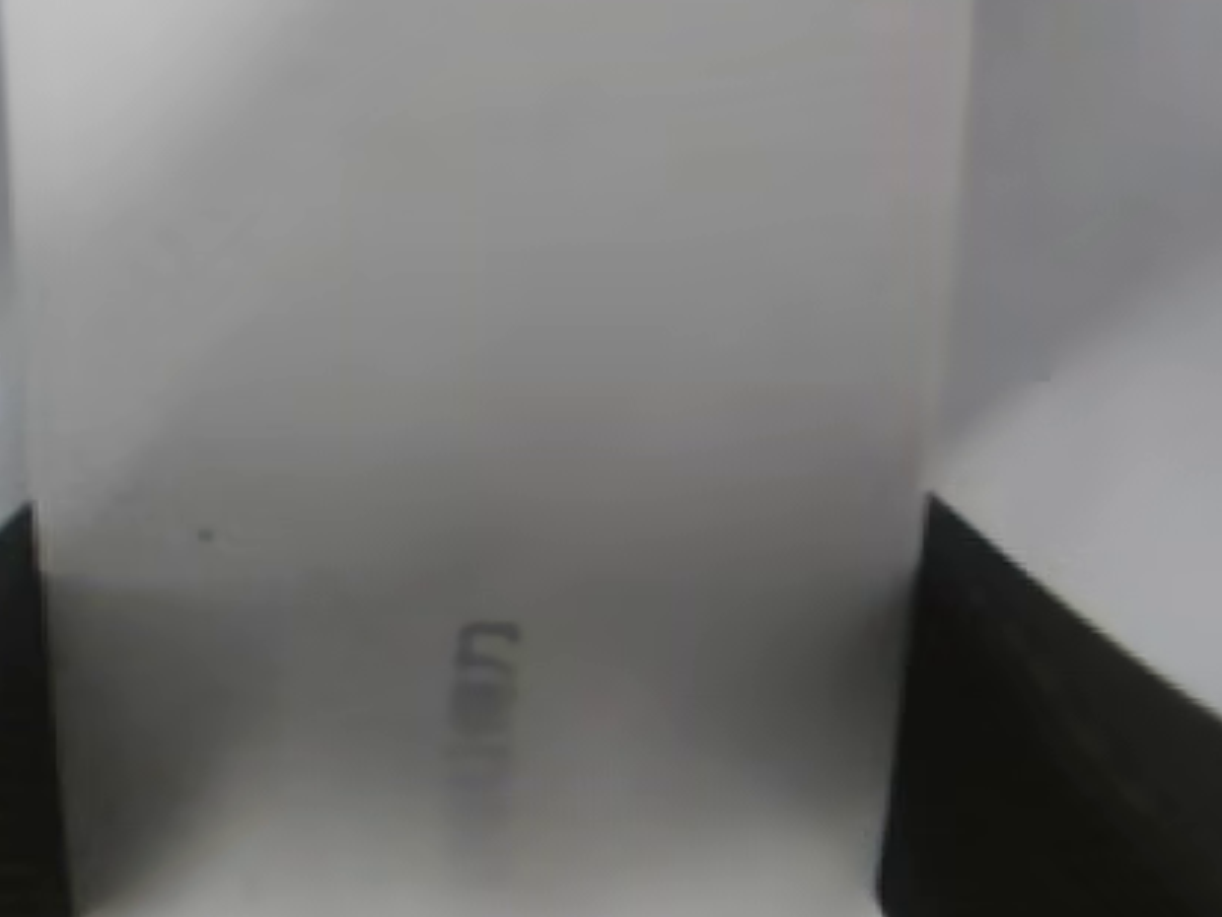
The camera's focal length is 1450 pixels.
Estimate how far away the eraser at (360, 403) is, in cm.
9.9
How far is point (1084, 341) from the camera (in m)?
0.156
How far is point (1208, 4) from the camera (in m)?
0.146
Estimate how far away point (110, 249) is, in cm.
9.6
